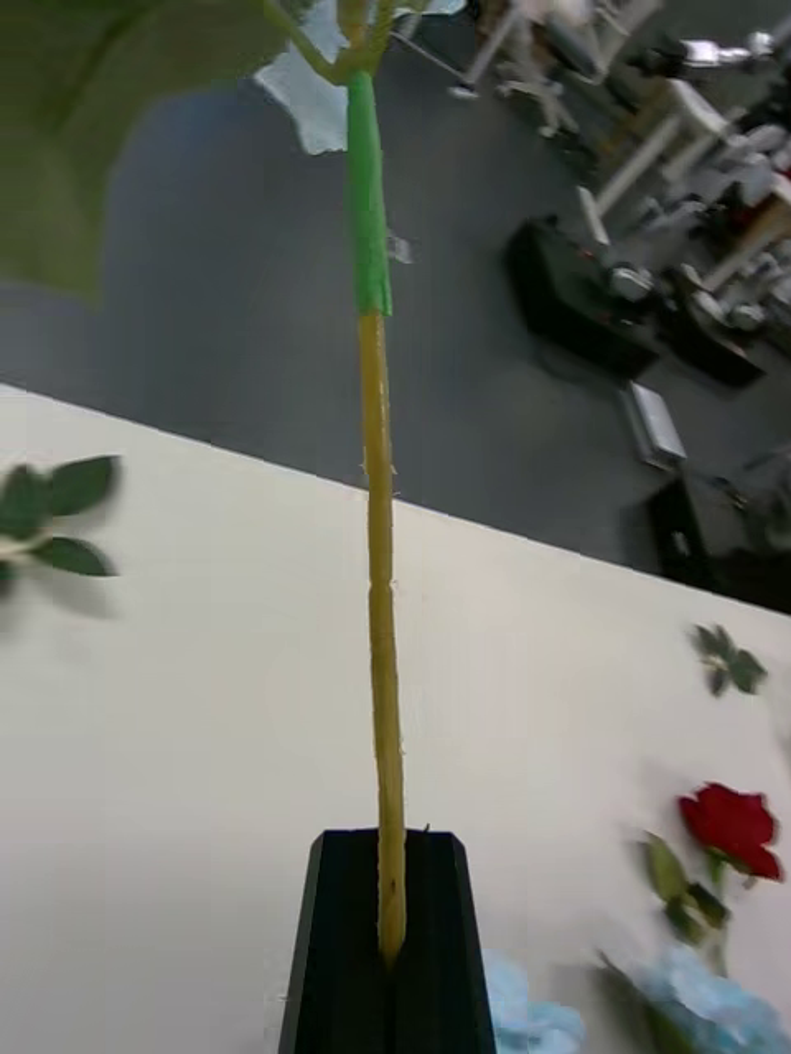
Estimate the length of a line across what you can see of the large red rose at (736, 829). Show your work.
True span ≈ 6.6 cm
Endpoints: (723, 854), (757, 794)
Span in the image = √((757 − 723)² + (854 − 794)²) = 69 px
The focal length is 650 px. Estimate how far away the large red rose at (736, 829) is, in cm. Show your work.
Depth = focal length × true span / span in the image = 650 × 6.6 / 69 = 62.2 cm
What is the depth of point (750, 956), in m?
0.594
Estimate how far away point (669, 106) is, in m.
4.106
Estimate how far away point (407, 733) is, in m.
0.509
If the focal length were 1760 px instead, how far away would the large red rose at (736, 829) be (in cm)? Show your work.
Depth = focal length × true span / span in the image = 1760 × 6.6 / 69 = 168.3 cm
